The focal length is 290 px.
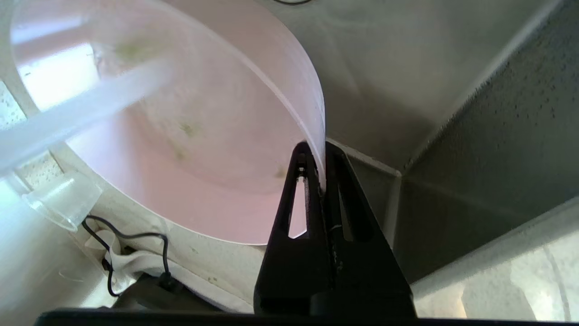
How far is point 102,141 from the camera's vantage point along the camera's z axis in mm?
161

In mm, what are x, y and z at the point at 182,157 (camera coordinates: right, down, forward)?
(-68, -4, 185)

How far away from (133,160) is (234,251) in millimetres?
257

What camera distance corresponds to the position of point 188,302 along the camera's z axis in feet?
1.792

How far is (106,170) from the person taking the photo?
0.164 m

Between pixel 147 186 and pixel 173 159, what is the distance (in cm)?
2.2

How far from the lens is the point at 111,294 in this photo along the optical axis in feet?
1.929

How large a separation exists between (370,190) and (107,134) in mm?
384

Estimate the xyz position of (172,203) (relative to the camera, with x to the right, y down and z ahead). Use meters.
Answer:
(-0.073, 0.024, 0.181)

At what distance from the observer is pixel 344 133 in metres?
0.457

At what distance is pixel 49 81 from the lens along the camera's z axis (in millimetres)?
130

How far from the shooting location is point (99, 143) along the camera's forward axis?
16.0cm

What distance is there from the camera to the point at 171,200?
0.593 feet

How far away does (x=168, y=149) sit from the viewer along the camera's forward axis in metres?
0.182

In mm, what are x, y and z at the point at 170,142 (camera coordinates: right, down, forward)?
(-75, -13, 181)
